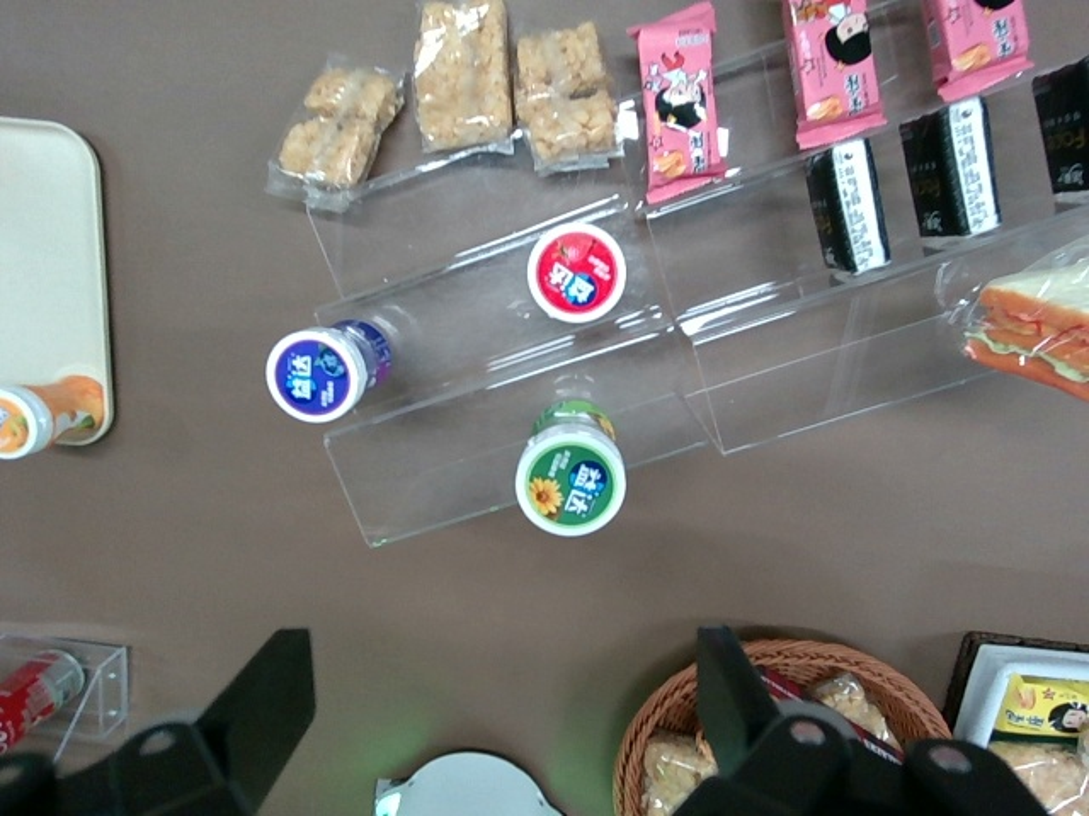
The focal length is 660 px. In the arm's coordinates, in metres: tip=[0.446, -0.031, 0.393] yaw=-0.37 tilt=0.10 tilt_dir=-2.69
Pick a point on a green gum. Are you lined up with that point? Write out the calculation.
Green gum: pixel (572, 475)
Where the gripper would land: (556, 449)
Offset right in the picture ≈ 0.008 m
Offset up in the picture ≈ -0.014 m
Picture right, in the arm's axes = (cos(yaw), sin(yaw)) = (cos(-0.37), sin(-0.37)) = (0.932, -0.362)
Picture up, in the arm's axes = (-sin(yaw), cos(yaw)) = (0.362, 0.932)
Move = offset right * picture right + offset up * picture up = 0.008 * (0.932, -0.362) + (-0.014) * (0.362, 0.932) = (0.002, -0.016) m
New position = tip + move = (0.446, -0.031) + (0.002, -0.016) = (0.448, -0.047) m
Distance to move = sqrt(0.002^2 + (-0.016)^2) = 0.016 m
Lined up (within 0.02 m)? 0.016 < 0.02, so yes
